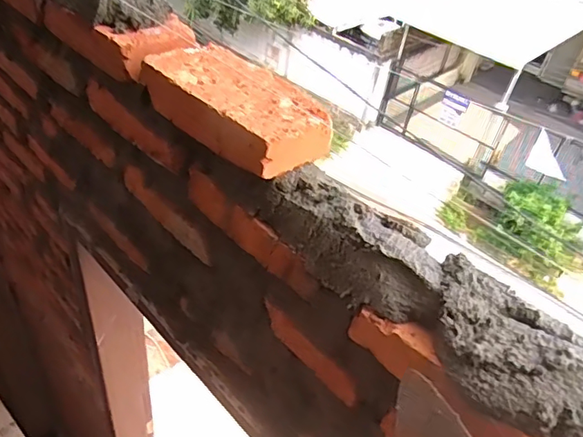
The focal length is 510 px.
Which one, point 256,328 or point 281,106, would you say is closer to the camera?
point 281,106

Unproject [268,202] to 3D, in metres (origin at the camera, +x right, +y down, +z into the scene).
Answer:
(-0.022, -0.015, 0.479)

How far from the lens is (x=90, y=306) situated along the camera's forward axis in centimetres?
115.1

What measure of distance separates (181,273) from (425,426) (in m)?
0.423

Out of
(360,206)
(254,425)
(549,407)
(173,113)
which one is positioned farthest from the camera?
(254,425)

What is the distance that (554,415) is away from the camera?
348mm

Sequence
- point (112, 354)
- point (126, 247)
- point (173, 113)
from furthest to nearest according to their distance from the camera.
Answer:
point (112, 354) → point (126, 247) → point (173, 113)

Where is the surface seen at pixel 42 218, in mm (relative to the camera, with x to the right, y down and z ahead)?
(-570, -1, 1139)

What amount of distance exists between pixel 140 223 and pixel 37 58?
0.984 feet

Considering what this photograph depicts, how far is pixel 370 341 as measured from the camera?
44.3cm

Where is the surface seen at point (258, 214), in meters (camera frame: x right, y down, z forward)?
(-0.031, -0.004, 0.489)

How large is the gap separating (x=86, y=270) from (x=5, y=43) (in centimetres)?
47.9

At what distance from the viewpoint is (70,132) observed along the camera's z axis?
0.771 m

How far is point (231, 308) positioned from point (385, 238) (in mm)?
273

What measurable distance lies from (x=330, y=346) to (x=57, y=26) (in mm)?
527

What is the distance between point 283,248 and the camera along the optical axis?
479 millimetres

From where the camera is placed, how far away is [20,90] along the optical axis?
0.890 meters

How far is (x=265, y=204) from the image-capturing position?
1.580 ft

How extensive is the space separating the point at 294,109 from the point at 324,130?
0.113 feet

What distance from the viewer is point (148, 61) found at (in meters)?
0.521

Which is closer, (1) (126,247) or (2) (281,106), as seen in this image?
(2) (281,106)

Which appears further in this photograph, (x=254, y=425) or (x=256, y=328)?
(x=254, y=425)

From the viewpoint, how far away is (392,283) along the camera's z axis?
421 millimetres
